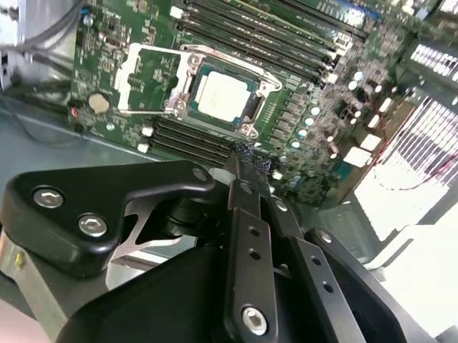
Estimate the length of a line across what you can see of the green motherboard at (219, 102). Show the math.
Real size ≈ 31.9 cm
Edges: (71, 102), (397, 102)
Apparent size = 397 - 71 = 326 px
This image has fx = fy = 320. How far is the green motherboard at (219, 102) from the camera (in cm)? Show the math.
Depth = focal length × real size / apparent size = 320 × 31.9 / 326 = 31.3 cm
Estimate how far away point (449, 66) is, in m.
0.23
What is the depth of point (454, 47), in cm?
22.5
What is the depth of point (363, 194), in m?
0.32
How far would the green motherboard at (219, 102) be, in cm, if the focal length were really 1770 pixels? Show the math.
Depth = focal length × real size / apparent size = 1770 × 31.9 / 326 = 173.2 cm
